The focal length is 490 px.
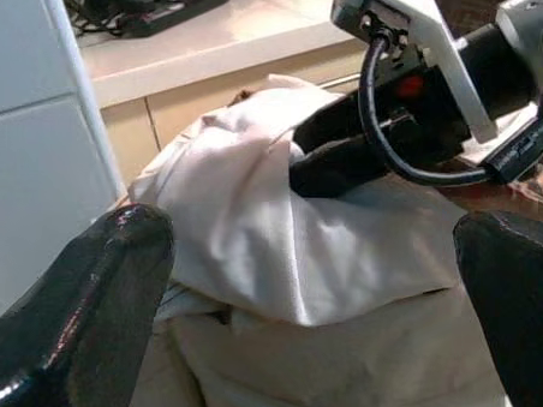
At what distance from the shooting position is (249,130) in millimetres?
323

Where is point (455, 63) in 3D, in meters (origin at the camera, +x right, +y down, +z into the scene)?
(0.085, -0.065, 0.223)

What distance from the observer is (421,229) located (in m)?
0.272

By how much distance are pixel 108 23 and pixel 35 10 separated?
0.579 meters

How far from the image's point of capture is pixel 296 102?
37.3cm

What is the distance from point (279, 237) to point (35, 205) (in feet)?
0.632

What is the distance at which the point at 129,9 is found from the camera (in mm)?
822

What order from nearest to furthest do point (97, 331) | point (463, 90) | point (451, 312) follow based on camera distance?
1. point (97, 331)
2. point (463, 90)
3. point (451, 312)

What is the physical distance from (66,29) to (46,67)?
0.093 feet

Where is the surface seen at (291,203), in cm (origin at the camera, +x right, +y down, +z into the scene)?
(1.1, 0.0, 27.4)

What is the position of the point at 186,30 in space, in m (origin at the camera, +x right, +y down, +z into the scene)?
(-0.135, -0.276, 0.768)

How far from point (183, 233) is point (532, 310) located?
0.221m

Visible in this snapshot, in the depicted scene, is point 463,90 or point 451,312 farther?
point 451,312

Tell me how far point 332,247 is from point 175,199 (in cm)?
9.5

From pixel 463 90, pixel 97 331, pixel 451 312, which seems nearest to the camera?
pixel 97 331

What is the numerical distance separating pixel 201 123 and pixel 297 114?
7.6cm

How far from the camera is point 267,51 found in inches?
28.06

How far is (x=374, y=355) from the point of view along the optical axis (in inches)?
11.88

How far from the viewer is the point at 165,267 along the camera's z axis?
0.320 feet

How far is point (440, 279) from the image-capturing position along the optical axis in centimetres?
27.4

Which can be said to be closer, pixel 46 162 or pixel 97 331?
pixel 97 331

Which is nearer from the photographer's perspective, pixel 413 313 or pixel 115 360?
pixel 115 360

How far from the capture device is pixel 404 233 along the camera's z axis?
0.886ft
